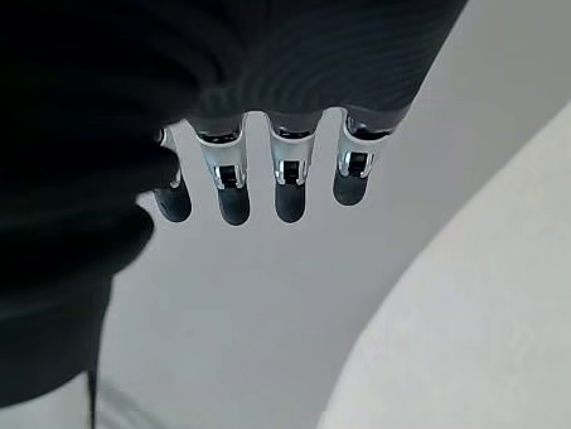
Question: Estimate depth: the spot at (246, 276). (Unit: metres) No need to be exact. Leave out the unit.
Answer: 0.60

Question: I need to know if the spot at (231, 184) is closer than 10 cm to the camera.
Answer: No.

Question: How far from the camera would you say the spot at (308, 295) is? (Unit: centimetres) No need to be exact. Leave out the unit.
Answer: 57

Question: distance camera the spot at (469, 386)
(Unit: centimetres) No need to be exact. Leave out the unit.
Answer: 37

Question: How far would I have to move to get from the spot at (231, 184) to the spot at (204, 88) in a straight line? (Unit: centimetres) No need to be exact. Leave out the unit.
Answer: 11

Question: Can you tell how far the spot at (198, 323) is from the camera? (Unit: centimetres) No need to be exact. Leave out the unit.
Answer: 64

